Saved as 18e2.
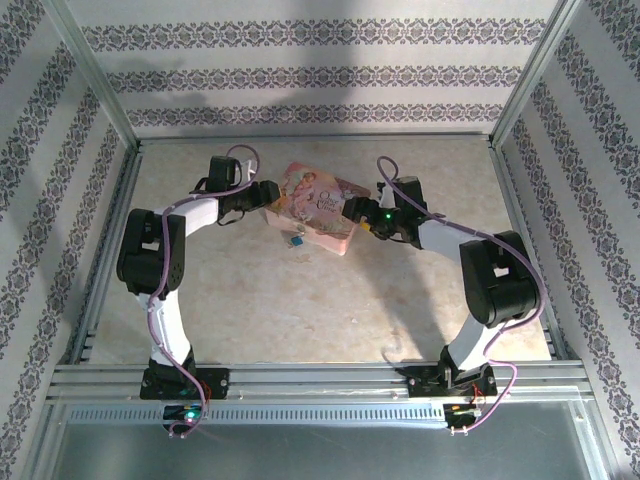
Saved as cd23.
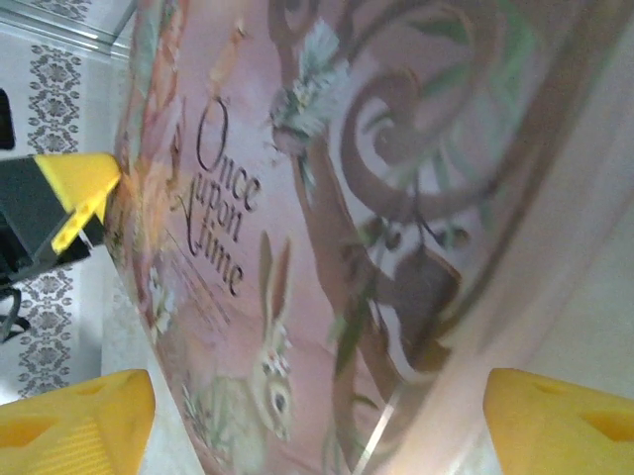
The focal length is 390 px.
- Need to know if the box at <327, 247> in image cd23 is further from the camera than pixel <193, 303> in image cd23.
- no
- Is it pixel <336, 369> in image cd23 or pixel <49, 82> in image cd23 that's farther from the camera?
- pixel <49, 82> in image cd23
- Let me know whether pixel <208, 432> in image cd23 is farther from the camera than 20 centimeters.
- no
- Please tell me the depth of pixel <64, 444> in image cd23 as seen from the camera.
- 6.2 centimeters
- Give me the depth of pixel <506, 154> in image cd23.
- 6.8 centimeters
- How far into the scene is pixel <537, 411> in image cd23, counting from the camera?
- 7.4 centimeters
